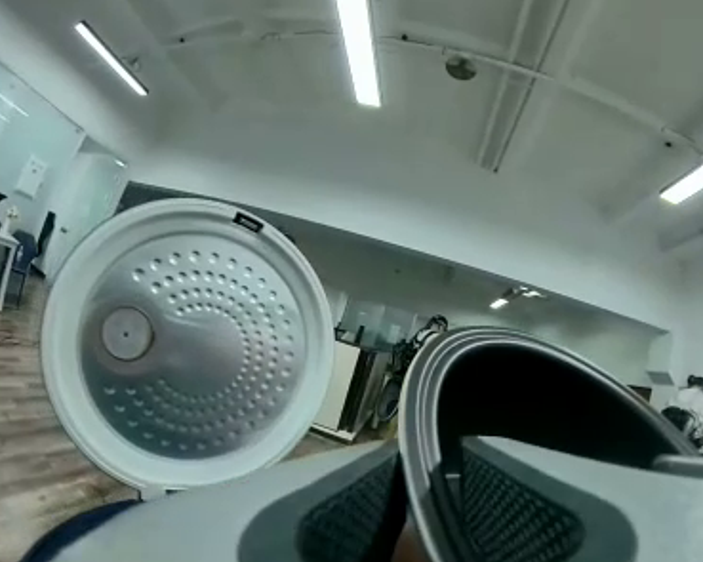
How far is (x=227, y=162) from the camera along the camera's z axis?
150.57 inches

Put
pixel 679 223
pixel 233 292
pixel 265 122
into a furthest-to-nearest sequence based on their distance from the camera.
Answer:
1. pixel 265 122
2. pixel 679 223
3. pixel 233 292

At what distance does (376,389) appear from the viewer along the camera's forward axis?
10.760ft

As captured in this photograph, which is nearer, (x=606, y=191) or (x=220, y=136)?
(x=606, y=191)

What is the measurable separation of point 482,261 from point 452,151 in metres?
1.41

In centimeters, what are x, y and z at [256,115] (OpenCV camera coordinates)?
(-143.1, -232.7, 389.3)

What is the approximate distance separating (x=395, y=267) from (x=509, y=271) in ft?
10.89

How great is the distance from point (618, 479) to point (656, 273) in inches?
157.56

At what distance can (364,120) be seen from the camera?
341.9 cm

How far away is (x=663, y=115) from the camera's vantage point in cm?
124.6

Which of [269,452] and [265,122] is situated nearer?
[269,452]

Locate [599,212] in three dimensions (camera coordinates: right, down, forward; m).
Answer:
(2.811, -0.869, 2.511)

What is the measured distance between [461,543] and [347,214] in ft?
10.64

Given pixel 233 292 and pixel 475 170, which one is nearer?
pixel 233 292

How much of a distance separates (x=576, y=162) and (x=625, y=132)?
2.172 ft

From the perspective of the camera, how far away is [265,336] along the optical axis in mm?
290

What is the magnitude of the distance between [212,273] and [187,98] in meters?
5.53

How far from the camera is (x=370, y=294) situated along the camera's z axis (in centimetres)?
590.8

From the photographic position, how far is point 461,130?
2797mm

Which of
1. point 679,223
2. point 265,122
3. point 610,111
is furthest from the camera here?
point 265,122

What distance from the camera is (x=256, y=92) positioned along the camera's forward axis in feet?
11.87

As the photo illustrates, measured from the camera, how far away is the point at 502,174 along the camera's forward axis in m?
2.89

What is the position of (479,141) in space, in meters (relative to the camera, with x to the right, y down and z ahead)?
(1.342, -1.584, 2.813)
